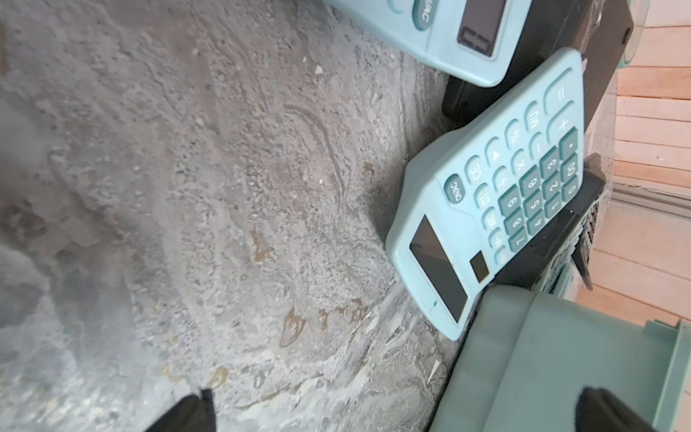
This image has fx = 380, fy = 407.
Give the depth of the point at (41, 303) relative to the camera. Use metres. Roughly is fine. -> 0.11
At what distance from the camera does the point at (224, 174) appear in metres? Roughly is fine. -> 0.13
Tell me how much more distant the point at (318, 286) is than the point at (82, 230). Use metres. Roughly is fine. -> 0.07
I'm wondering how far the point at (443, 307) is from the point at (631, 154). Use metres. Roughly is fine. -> 0.71
